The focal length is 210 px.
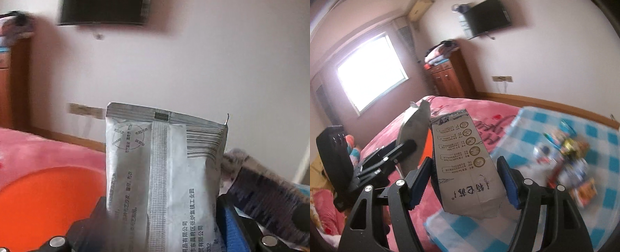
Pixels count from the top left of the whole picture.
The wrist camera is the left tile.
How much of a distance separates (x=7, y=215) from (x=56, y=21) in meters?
1.789

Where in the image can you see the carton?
(263,193)

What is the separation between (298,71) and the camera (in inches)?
49.75

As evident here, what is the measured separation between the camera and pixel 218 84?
1.444m

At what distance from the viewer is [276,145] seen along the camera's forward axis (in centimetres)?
147.9

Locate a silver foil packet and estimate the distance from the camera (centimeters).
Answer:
(163, 197), 10.6 centimeters

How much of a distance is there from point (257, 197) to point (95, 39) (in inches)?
65.50

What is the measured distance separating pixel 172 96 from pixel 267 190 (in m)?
1.445

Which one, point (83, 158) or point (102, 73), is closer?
point (83, 158)

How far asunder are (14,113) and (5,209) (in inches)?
70.76

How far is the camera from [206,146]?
12.2 centimetres

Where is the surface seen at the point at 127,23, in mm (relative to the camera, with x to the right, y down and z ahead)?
(-196, -717, 1357)

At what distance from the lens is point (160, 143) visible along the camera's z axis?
0.420ft

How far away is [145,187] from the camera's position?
11.2 centimetres

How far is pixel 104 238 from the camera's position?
0.316 feet

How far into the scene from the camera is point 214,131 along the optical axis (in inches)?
5.28

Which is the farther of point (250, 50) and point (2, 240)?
point (250, 50)

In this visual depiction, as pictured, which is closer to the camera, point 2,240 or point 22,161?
point 2,240

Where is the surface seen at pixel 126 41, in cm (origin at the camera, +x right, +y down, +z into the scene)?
(-21.7, -63.2, 148.0)

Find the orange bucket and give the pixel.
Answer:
(29, 217)
